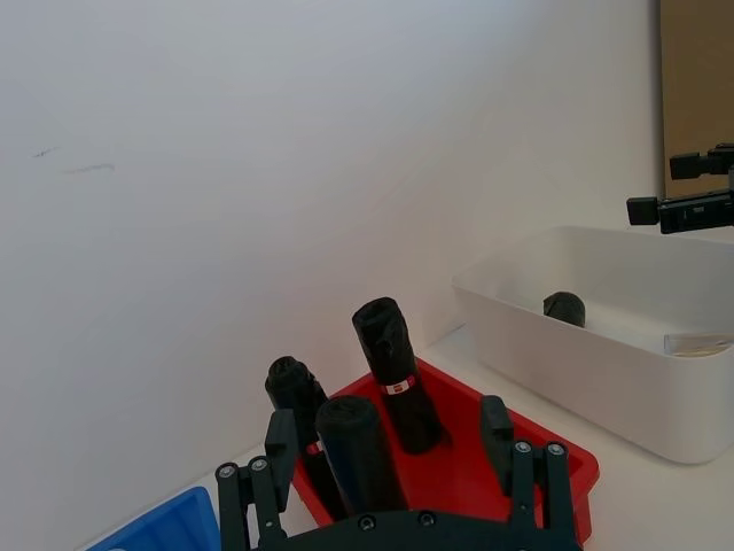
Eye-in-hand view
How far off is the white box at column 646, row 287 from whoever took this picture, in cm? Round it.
roughly 52 cm

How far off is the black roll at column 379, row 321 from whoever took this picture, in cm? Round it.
roughly 39 cm

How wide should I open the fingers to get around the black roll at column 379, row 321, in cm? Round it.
roughly 4 cm

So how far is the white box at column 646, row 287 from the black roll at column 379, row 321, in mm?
roughly 341 mm

